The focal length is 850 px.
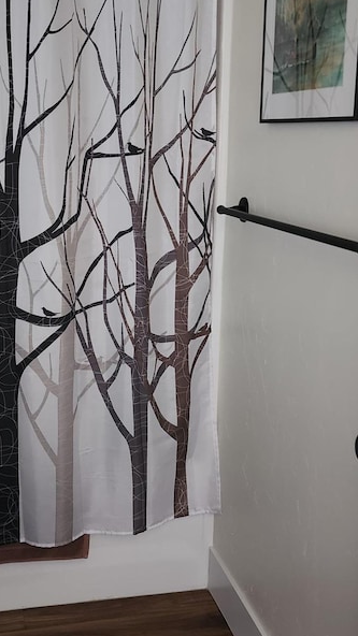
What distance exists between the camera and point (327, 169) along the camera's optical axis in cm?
169

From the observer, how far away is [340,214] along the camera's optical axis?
5.38 ft

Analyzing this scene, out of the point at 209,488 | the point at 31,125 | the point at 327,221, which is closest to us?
the point at 327,221

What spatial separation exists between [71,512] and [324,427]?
2.89 ft

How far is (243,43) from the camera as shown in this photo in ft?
7.08

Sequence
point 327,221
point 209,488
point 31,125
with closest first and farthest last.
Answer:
point 327,221, point 31,125, point 209,488

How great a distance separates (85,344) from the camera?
2.22m

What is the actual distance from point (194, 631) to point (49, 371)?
85cm

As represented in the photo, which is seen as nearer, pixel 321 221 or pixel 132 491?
pixel 321 221

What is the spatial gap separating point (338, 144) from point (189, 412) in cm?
98

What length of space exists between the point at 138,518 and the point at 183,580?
0.34m

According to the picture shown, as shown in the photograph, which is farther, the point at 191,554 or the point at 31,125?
the point at 191,554

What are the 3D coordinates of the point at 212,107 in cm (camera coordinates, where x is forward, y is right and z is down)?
(218, 9, -54)

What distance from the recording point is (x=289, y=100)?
1.82 meters

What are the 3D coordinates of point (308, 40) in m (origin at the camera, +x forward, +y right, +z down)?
(1.73, 0.26, -0.57)

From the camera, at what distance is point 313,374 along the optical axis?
5.86 feet

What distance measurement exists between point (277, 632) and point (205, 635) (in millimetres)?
372

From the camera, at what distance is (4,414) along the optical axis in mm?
2197

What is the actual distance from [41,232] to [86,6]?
22.0 inches

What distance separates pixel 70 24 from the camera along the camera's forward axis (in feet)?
6.69

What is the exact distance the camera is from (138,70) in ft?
6.91

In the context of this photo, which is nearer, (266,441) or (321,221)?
(321,221)

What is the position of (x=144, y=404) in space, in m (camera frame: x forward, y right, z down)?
(2.30, -0.09, 0.23)
